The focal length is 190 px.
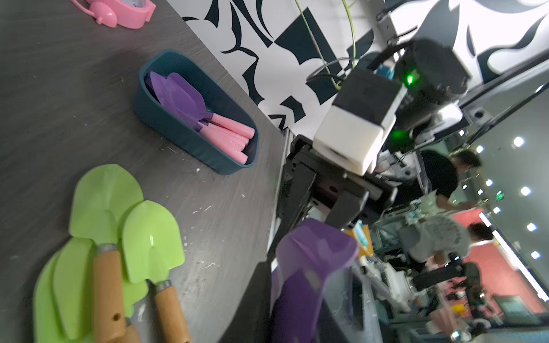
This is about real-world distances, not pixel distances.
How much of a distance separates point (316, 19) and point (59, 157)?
2.188 feet

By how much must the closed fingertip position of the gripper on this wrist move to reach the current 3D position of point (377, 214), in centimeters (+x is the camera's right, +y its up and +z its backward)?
(9.0, 0.8, -8.1)

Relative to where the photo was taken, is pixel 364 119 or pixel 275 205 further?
pixel 275 205

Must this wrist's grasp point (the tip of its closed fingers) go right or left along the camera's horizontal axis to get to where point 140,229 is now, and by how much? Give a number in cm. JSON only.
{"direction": "left", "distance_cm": 18.1}

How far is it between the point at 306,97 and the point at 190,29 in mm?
425

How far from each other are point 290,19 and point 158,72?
447 mm

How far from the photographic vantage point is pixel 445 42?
570mm

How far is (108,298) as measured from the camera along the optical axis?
185mm

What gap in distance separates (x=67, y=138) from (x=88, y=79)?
0.334 feet

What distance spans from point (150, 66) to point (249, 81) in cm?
45.0

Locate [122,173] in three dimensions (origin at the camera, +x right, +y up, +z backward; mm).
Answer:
(-217, -11, -264)

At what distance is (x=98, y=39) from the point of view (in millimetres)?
323

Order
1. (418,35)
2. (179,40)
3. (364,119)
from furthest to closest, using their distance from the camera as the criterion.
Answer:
(418,35), (179,40), (364,119)

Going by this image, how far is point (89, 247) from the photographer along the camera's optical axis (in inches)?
8.20

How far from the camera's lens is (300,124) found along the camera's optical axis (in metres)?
0.810

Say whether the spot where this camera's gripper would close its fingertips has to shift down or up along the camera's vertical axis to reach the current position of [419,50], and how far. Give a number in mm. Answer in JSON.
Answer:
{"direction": "up", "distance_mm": 137}

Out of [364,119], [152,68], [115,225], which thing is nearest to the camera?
[364,119]

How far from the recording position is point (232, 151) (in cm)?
37.6

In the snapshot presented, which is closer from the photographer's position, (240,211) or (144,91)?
(144,91)

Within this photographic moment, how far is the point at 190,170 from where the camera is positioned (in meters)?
0.355

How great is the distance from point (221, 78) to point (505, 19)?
80.5 cm

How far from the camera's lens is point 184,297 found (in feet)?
0.865

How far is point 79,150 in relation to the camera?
242 millimetres

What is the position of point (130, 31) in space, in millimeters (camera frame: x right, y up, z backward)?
(-298, 252, -383)

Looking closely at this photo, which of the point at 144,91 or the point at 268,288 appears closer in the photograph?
the point at 268,288

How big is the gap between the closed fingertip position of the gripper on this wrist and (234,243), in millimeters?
296

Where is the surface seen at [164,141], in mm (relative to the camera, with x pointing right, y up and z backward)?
(-203, 40, -339)
